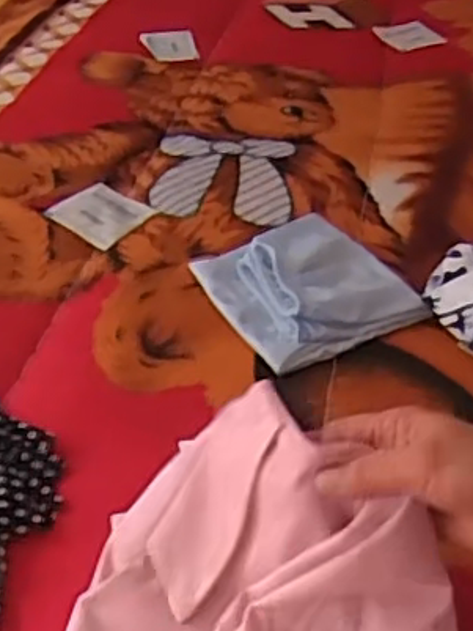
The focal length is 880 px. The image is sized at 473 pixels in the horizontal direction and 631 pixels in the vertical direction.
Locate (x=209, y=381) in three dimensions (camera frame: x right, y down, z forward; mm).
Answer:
(-19, 47, 676)

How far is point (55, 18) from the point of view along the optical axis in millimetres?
1135

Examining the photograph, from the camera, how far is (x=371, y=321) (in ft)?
2.35

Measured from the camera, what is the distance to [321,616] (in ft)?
1.65

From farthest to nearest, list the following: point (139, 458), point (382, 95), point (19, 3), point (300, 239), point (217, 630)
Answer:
point (19, 3), point (382, 95), point (300, 239), point (139, 458), point (217, 630)

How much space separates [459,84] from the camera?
3.437ft

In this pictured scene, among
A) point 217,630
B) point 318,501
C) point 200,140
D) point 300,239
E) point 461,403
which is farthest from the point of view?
point 200,140

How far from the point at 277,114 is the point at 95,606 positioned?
0.61m

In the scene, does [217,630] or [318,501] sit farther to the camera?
[217,630]

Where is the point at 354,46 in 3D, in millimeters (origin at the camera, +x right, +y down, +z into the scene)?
(156, -354, 1127)

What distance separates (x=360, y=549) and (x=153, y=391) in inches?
9.98

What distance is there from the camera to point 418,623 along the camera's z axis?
18.91 inches

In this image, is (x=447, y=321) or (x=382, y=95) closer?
(x=447, y=321)

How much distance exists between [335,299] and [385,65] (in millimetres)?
503

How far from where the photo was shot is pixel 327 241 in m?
0.79

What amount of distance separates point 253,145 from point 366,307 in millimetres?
288

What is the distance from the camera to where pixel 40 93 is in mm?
985

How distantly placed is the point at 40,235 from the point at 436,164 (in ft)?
1.35

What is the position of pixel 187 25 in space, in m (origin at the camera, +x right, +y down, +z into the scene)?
(-0.065, -0.376, 1.118)

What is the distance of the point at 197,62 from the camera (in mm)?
1078

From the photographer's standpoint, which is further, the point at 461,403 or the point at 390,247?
the point at 390,247

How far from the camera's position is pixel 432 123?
0.97 m

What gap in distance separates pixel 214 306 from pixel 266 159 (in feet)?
0.79
